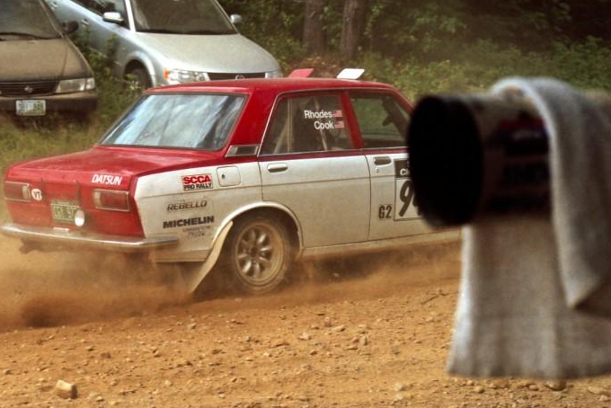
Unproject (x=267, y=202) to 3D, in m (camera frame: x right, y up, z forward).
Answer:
(-0.27, 0.01, 8.21)

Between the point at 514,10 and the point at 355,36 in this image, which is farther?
the point at 514,10

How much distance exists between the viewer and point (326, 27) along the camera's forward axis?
21164 millimetres

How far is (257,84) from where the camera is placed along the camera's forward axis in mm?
8668

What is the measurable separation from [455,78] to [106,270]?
38.5 ft

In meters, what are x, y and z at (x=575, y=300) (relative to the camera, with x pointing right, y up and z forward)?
(0.35, -0.12, 1.48)

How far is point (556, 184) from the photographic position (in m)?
1.47

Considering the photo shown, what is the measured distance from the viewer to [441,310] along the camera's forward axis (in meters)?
7.83

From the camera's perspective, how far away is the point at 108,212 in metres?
7.72

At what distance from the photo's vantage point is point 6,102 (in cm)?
1310

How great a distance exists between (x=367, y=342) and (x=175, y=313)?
1533mm

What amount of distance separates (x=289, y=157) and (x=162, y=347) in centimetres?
222

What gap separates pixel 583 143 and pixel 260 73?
43.1 ft

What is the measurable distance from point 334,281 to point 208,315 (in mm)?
1734

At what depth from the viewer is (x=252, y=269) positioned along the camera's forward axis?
833 centimetres

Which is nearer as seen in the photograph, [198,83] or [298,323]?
[298,323]

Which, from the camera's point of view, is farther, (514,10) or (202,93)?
(514,10)

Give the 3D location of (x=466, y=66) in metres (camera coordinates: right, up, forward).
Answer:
(2.78, 2.36, 20.00)

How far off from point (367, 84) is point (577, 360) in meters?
7.61

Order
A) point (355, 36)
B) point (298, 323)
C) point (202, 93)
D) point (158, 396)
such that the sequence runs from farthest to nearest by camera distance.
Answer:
point (355, 36) > point (202, 93) > point (298, 323) > point (158, 396)

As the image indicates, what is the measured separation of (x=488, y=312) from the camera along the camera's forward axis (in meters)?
1.64

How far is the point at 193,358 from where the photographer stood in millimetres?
6415

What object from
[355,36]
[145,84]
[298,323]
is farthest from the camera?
[355,36]
